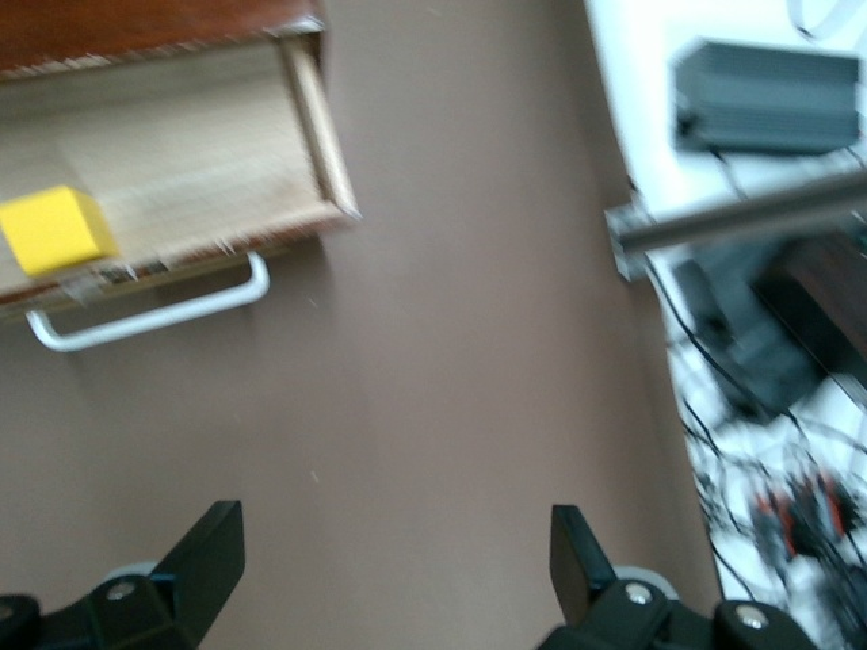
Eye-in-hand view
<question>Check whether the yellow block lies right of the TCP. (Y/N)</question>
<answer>N.</answer>
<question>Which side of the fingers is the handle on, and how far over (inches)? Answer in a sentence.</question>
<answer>Centering the tool tip on the handle calls for a sideways translation of 5.3 in to the left.</answer>
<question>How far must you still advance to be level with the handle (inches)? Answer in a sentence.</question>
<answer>In the pointing direction, the distance still to close between the jaws and the handle is 10.2 in.</answer>
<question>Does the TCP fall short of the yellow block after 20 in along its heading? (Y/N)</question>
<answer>N.</answer>
